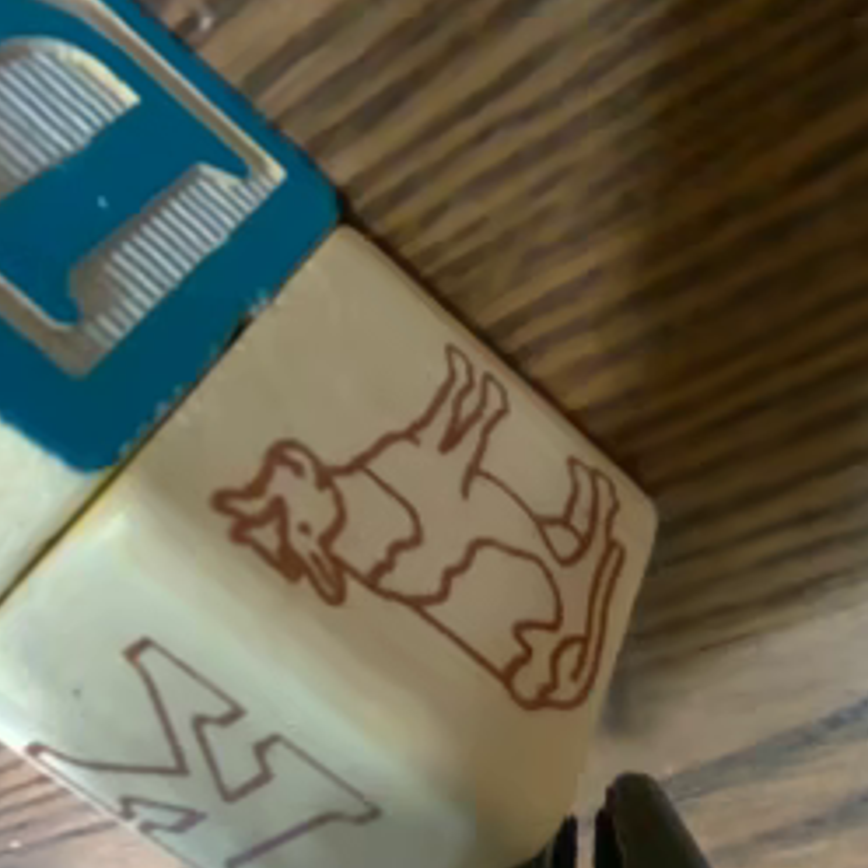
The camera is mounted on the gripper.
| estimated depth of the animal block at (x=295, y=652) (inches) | 2 |
